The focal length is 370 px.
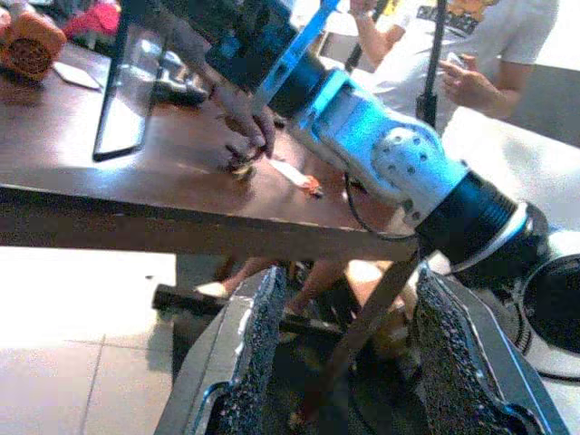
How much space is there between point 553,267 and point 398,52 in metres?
0.931

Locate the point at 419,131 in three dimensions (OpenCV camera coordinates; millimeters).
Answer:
(76, -51, 221)

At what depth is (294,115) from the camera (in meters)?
0.240

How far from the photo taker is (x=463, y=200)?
0.217 meters

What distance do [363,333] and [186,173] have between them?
56.8 cm

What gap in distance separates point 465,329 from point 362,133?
168 millimetres

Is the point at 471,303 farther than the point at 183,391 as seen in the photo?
Yes

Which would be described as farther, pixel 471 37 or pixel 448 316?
pixel 471 37

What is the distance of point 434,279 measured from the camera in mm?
101

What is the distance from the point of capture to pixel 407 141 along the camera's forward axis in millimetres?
220

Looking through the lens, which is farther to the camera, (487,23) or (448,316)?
(487,23)

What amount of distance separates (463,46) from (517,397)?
106.6 cm

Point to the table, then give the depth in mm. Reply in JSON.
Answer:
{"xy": [195, 190], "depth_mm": 387}

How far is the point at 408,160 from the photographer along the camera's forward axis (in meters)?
0.220

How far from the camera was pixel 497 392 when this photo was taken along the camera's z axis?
0.216 ft

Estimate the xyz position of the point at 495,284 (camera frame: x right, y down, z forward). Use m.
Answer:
(0.125, 0.042, 0.227)

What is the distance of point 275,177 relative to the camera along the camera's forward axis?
21.05 inches

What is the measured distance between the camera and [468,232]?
219 millimetres
